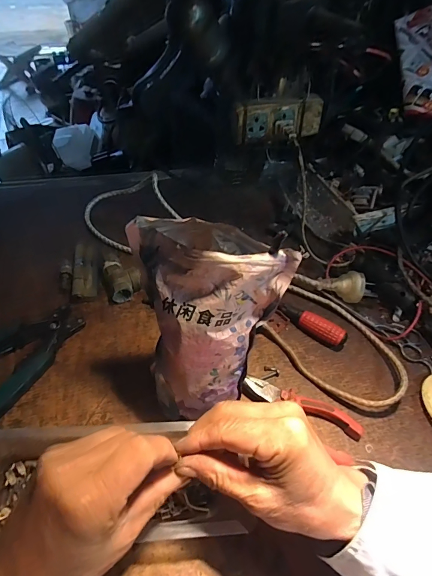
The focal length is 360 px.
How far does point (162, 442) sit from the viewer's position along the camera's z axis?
0.23m

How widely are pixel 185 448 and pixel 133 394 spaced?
0.13 metres

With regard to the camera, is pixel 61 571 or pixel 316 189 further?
pixel 316 189

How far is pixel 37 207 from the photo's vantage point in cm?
56.1

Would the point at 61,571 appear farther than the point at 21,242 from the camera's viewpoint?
No

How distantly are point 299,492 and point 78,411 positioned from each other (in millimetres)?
228

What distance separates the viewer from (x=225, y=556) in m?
0.28

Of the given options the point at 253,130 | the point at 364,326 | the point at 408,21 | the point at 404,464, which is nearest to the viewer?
the point at 404,464

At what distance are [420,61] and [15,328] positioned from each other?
71.5 centimetres

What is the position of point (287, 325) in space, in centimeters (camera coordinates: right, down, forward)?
(9.0, 4.8, 44.7)

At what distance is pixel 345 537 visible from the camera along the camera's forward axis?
237mm

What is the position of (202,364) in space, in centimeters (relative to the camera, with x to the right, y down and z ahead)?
(-1.1, 6.4, 29.4)

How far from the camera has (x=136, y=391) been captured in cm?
36.9

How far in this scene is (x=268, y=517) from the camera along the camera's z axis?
0.23 metres

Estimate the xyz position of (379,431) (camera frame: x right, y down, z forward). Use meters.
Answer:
(0.169, 0.149, 0.365)

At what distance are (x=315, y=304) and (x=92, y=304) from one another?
287 mm

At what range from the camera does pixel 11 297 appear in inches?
16.24

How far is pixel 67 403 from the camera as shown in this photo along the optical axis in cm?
35.1

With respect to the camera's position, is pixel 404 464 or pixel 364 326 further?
pixel 364 326

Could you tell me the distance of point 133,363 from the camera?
390 mm

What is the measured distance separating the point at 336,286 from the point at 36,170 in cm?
136.0

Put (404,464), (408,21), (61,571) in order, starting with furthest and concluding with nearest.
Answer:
(408,21)
(404,464)
(61,571)

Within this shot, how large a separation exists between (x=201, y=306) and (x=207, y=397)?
0.314 feet
